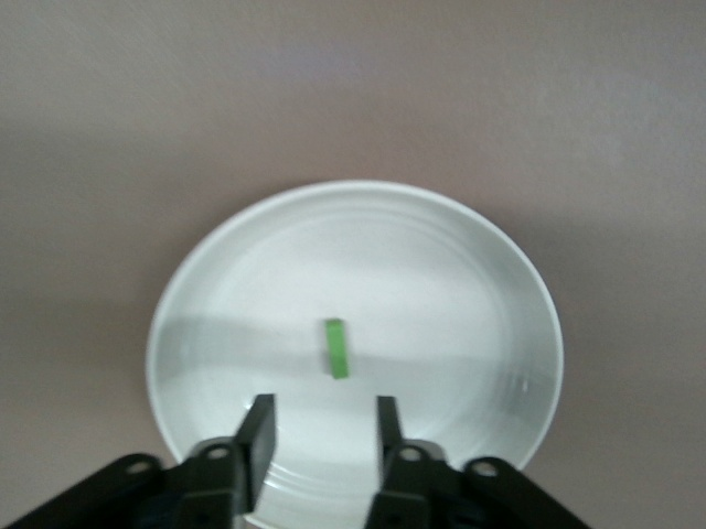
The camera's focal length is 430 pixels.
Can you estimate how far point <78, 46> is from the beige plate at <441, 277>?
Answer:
19.2 cm
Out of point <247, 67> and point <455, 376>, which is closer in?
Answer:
Point <247, 67>
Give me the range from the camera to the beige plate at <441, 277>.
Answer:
21.2 cm
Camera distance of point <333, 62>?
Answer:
18.7 cm
